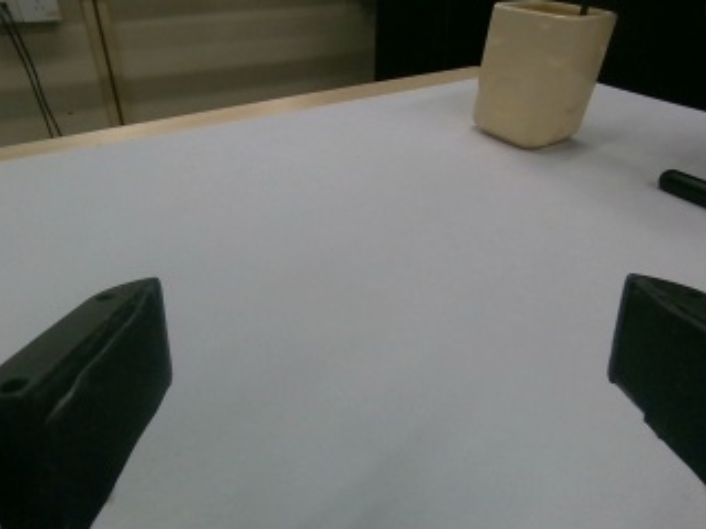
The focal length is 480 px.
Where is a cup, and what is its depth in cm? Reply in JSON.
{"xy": [548, 40], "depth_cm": 37.4}
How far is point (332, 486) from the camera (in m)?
0.168
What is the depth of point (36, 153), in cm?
42.7
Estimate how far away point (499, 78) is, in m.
0.416
